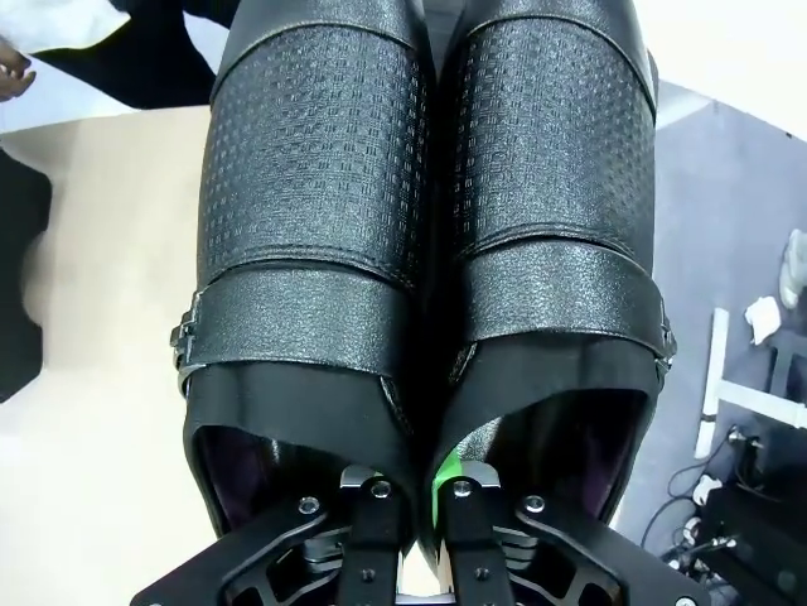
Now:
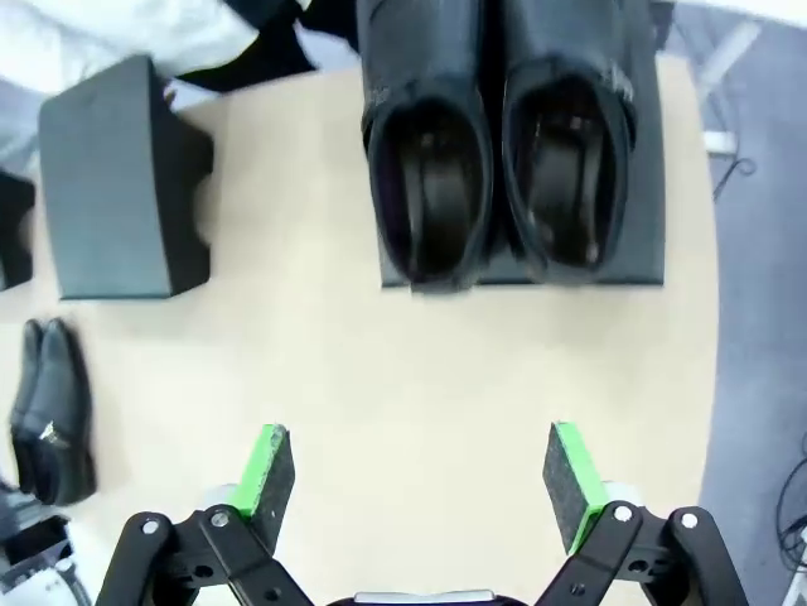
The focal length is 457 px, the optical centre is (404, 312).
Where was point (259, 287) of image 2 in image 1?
[100, 388]
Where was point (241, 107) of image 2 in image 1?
[88, 141]
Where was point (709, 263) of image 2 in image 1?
hidden
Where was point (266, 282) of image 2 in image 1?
[108, 383]
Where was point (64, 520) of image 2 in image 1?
out of view
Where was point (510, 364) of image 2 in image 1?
hidden
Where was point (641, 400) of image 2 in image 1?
hidden
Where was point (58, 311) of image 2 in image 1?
out of view
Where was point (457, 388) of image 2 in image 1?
hidden
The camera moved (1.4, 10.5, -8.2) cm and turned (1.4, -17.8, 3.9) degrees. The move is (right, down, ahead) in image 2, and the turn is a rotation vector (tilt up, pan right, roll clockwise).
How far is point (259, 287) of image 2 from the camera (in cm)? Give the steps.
Match in image 1: (100, 388)
Lens distortion: too large to triangulate
Depth ≈ 43.9 cm
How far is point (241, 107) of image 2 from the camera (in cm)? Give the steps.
Match in image 1: (88, 141)
Lens distortion: too large to triangulate
Depth ≈ 43.8 cm
